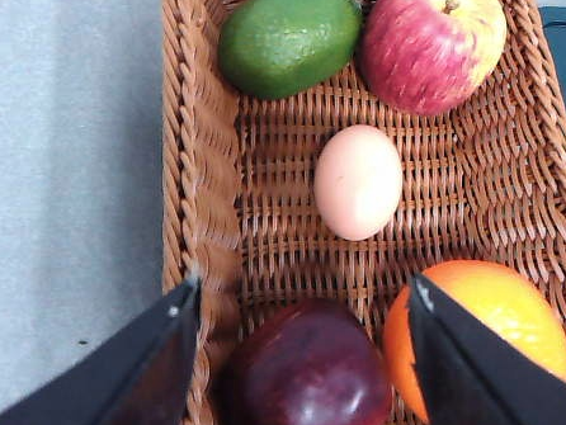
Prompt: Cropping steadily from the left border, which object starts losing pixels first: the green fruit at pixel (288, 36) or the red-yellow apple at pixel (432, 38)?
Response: the green fruit

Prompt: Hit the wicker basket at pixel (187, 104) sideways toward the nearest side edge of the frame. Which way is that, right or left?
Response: left

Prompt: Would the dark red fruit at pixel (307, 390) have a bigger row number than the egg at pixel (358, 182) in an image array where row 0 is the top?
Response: yes

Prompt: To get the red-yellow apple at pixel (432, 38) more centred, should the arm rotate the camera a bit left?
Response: no

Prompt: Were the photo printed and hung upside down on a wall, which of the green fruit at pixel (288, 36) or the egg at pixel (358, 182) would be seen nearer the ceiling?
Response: the egg

